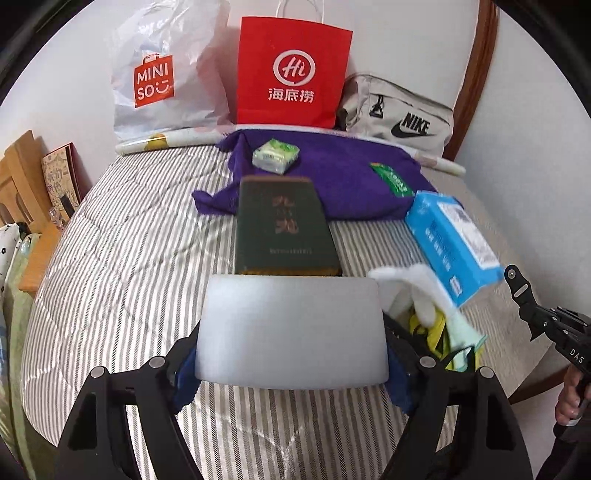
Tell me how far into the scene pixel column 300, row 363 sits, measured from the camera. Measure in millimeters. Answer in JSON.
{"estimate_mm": 83}
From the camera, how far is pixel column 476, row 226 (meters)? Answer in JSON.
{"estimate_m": 0.362}
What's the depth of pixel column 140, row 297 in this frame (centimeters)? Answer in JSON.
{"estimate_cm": 18.5}
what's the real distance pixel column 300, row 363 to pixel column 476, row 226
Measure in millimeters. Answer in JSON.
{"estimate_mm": 492}
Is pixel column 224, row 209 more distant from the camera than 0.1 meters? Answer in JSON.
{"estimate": true}
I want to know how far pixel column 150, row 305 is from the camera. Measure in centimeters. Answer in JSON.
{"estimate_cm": 18.2}
